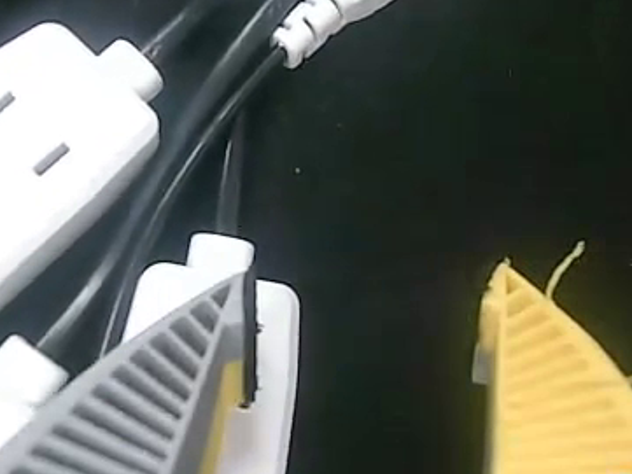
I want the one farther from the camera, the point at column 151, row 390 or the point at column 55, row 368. the point at column 55, row 368
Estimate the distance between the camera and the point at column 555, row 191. 17.0 centimetres
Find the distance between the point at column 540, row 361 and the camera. 11.1 centimetres
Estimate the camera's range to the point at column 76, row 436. 9.3 centimetres
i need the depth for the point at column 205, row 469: 10.3 centimetres
